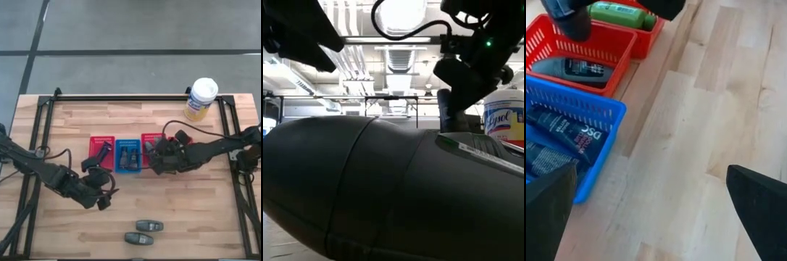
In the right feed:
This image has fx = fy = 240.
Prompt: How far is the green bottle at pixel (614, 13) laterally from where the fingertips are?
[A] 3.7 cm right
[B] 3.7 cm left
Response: [B]

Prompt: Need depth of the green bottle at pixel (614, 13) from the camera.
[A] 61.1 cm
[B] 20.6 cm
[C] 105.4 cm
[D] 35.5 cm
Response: [D]

